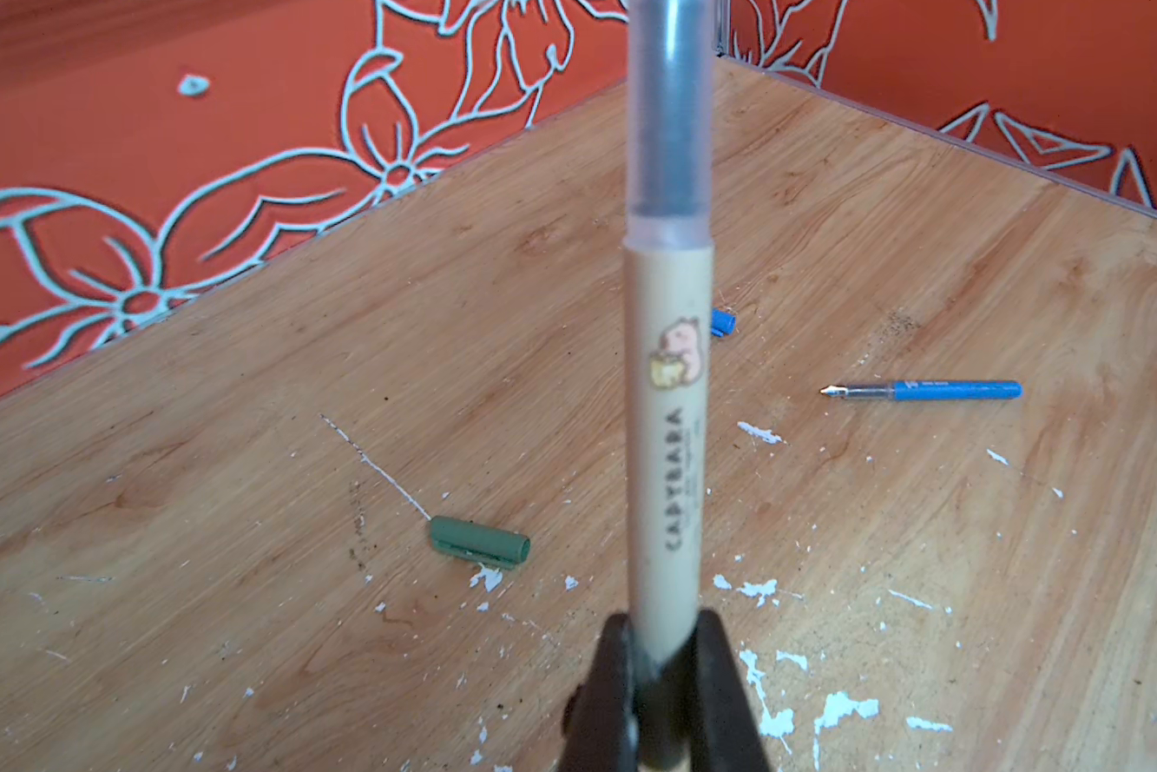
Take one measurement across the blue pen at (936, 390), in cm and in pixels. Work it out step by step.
Physical size ≈ 12.3 cm
Endpoints: (822, 390), (1022, 390)
Size in the image = 1022 - 822 = 200 px
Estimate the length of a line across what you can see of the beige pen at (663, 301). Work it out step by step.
Physical size ≈ 1.0 cm
Endpoints: (625, 301), (711, 301)
Size in the image = 711 - 625 = 86 px
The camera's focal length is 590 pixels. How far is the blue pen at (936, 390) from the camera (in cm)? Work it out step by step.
Depth = focal length × physical size / size in the image = 590 × 12.3 / 200 = 36.3 cm
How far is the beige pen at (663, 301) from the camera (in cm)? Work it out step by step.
Depth = focal length × physical size / size in the image = 590 × 1.0 / 86 = 6.9 cm
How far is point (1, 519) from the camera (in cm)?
35.9
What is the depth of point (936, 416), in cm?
36.9
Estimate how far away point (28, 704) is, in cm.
29.0
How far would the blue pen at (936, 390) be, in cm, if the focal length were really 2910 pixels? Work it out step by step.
Depth = focal length × physical size / size in the image = 2910 × 12.3 / 200 = 179.0 cm
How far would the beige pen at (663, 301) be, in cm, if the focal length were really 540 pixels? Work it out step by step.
Depth = focal length × physical size / size in the image = 540 × 1.0 / 86 = 6.3 cm
